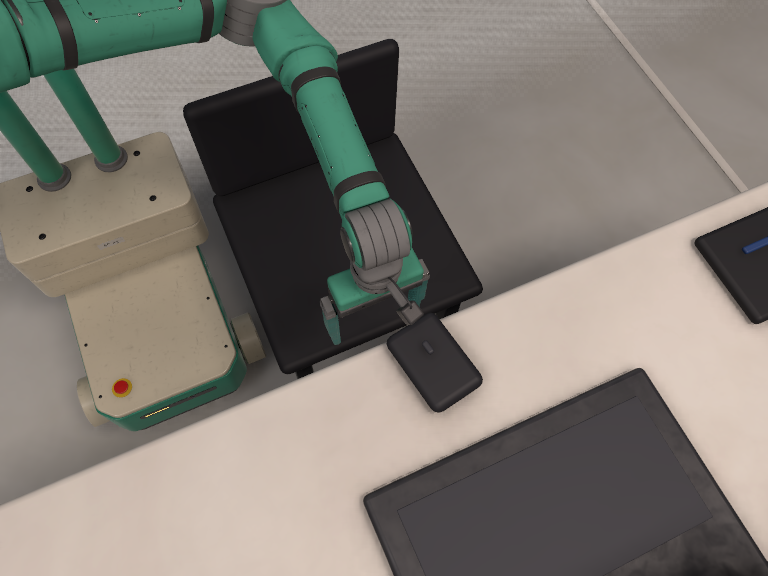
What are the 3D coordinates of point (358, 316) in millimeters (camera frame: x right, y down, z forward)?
(-55, 61, 1382)

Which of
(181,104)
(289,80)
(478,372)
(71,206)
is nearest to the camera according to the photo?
(289,80)

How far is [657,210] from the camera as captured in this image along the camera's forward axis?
2066 mm

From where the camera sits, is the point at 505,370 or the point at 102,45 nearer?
the point at 102,45

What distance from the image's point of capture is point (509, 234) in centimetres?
201.7

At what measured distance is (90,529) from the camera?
94.1 cm

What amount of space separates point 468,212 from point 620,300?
3.212 feet

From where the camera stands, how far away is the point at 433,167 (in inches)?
83.33

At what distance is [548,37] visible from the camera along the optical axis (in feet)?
7.778

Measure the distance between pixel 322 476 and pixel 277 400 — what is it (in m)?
0.140

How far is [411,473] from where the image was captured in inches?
38.23

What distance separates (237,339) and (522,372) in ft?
2.974

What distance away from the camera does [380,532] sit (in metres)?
0.928

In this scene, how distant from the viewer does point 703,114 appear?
2.235 metres

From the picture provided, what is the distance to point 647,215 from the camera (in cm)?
205.7

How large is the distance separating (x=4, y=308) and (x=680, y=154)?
85.83 inches

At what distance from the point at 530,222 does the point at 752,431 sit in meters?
1.110

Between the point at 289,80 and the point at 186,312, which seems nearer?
the point at 289,80

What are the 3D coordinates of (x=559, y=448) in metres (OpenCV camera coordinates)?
(0.267, 0.244, 0.980)

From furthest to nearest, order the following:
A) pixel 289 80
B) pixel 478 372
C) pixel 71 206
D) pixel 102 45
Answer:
pixel 71 206 → pixel 478 372 → pixel 289 80 → pixel 102 45

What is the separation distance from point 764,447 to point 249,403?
32.12 inches

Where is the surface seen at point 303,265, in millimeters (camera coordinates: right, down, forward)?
(-179, -50, 1431)
